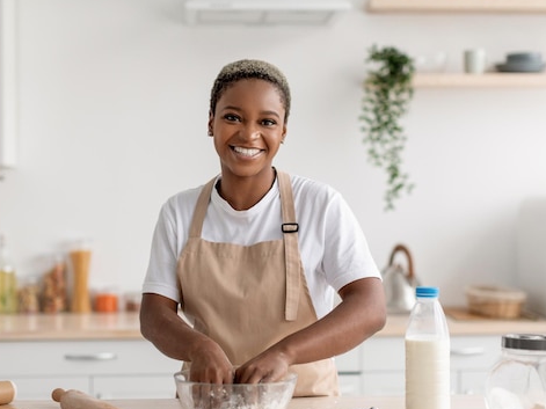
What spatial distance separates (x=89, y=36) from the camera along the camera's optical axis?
3936mm

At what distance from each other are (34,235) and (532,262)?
2030 mm

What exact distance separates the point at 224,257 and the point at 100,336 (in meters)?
1.38

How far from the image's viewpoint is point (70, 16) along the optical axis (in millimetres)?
3929

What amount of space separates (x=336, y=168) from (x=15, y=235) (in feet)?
4.44

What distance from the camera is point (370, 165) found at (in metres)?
4.01

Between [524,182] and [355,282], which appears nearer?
[355,282]

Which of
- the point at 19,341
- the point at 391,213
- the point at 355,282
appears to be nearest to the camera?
the point at 355,282

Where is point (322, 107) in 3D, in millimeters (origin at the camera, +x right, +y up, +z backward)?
(207, 404, -3991)

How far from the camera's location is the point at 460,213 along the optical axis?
4076 mm

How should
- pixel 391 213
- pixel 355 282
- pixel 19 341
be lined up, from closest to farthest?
pixel 355 282 < pixel 19 341 < pixel 391 213

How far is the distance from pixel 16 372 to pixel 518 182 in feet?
7.15

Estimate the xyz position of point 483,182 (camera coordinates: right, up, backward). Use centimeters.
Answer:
(89, 9, -408)

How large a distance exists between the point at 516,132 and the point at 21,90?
2068 millimetres

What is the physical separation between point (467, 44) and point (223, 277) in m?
2.25

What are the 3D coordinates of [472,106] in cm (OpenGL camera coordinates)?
(84, 41, -405)

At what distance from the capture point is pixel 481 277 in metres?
4.08

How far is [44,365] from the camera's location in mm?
3399

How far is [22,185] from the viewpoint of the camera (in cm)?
393

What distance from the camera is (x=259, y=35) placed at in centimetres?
397

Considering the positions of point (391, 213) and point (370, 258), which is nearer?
point (370, 258)

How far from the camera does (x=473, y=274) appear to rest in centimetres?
408

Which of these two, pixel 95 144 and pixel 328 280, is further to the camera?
pixel 95 144
